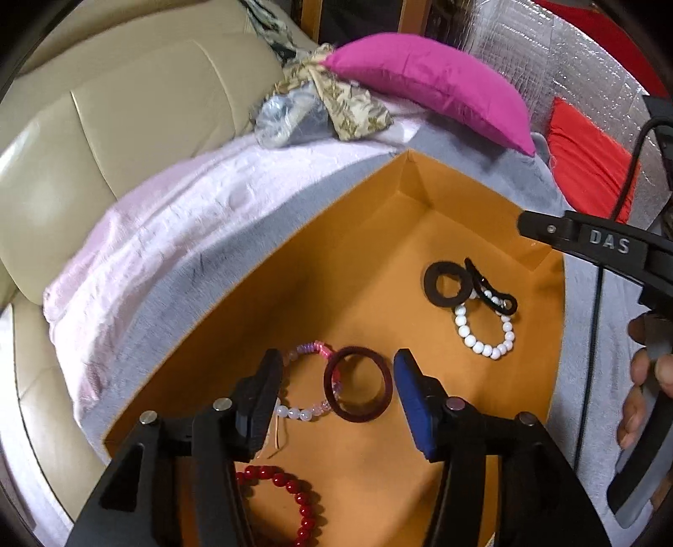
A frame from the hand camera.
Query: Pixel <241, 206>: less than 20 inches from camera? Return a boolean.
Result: true
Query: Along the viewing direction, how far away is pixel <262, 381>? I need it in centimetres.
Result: Seen from the camera, pixel <262, 381> lies at a depth of 8.8 centimetres.
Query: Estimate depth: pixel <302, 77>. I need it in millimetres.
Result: Pixel <302, 77> appears at a camera distance of 387 millimetres.
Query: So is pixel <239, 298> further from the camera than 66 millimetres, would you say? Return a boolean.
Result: true
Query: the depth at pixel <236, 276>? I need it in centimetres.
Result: The camera sees pixel <236, 276> at a depth of 21.0 centimetres.
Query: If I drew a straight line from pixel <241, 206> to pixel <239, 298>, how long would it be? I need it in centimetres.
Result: The distance separating pixel <241, 206> and pixel <239, 298> is roughly 16.8 centimetres.
